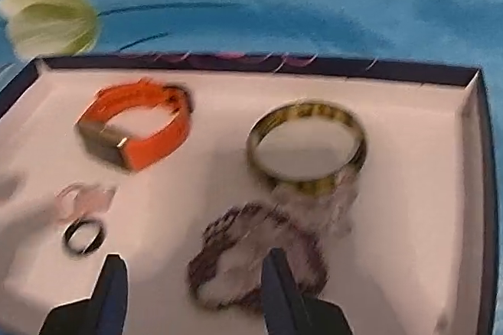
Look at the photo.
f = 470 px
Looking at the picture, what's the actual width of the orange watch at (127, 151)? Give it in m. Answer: I'd estimate 0.064 metres.
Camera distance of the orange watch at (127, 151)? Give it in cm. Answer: I'd estimate 24.5 centimetres.
